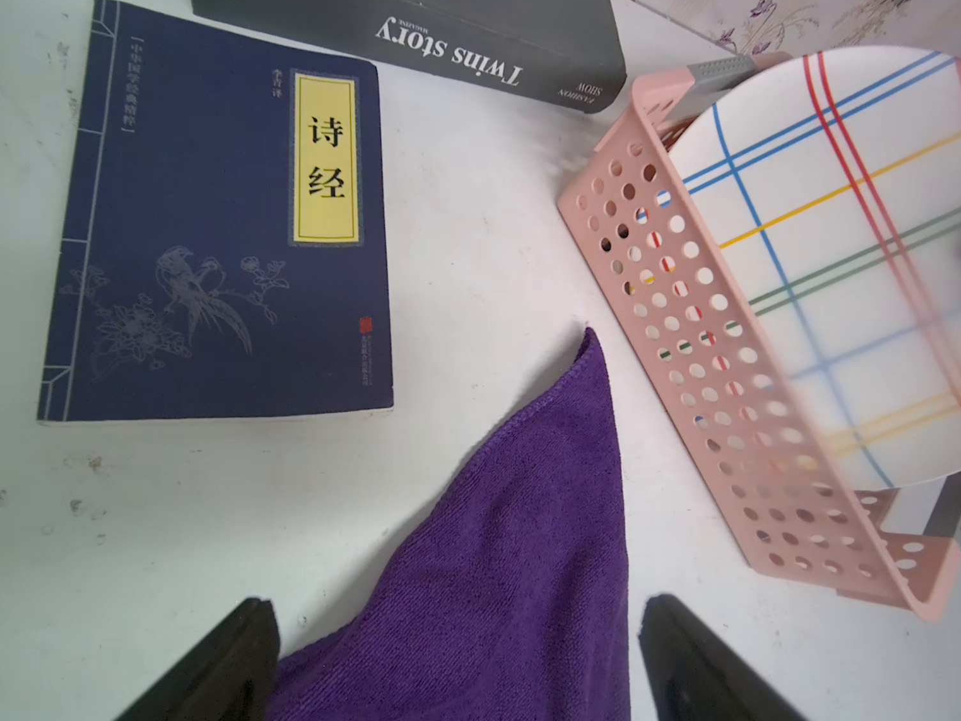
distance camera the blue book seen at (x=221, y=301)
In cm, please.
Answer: Roughly 18.7 centimeters.
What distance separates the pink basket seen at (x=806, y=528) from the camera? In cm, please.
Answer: Roughly 23.8 centimeters.
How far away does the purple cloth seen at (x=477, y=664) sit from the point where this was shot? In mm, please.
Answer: Roughly 190 millimeters.
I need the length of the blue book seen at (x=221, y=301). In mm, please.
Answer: Roughly 185 millimeters.
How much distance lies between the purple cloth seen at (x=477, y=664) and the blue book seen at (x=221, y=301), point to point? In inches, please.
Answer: Roughly 7.3 inches.
